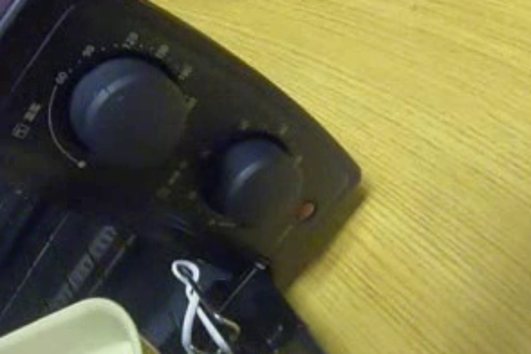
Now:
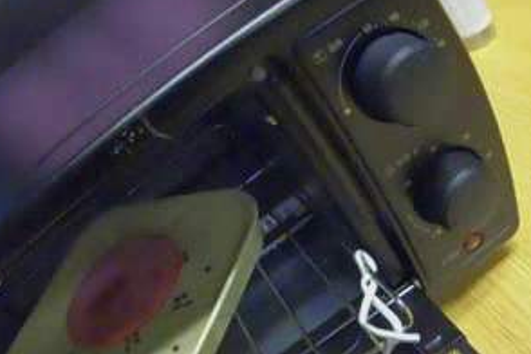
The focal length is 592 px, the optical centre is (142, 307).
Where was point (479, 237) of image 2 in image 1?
[311, 204]
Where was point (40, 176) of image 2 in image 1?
out of view
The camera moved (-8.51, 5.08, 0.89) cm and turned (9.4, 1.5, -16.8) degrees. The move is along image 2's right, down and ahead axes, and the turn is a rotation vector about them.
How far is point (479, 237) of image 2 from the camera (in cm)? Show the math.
In image 1: (311, 204)
Lens distortion: too large to triangulate
Estimated depth: about 24.5 cm
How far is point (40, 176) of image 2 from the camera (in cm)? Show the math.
In image 1: out of view, so can't triangulate
Estimated depth: about 19.2 cm
